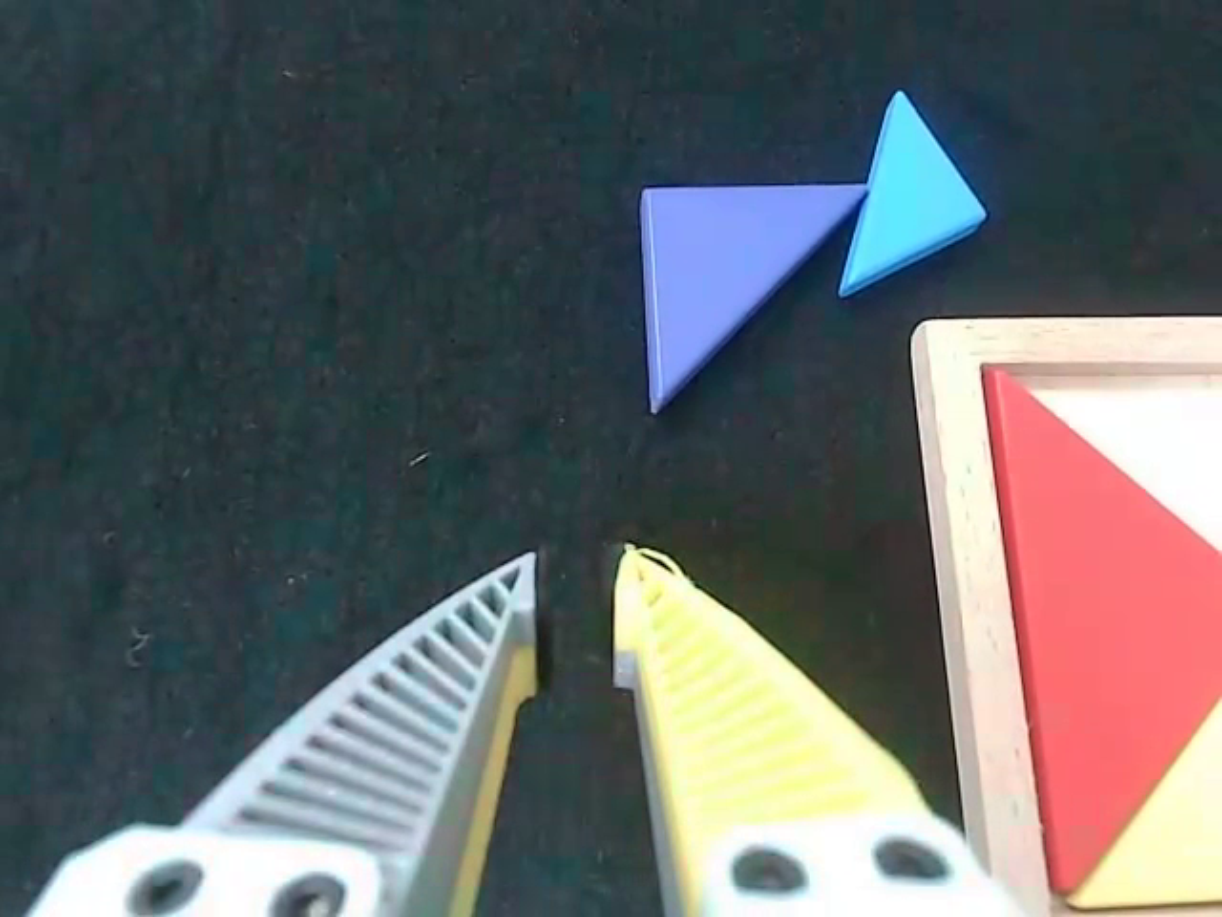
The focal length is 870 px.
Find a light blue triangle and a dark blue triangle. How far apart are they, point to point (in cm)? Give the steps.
Light blue triangle: pixel (911, 197), depth ≈ 18.0 cm
Dark blue triangle: pixel (724, 274), depth ≈ 17.5 cm
Gap across the image ≈ 4.3 cm
Depth gap = 18.0 - 17.5 = 0.5 cm
Straight-line distance = sqrt(gap across the image^2 + depth gap^2) = sqrt(4.3^2 + 0.5^2) = 4.3 cm
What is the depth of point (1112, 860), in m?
0.154
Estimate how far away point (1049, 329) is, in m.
0.176
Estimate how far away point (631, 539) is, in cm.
17.1
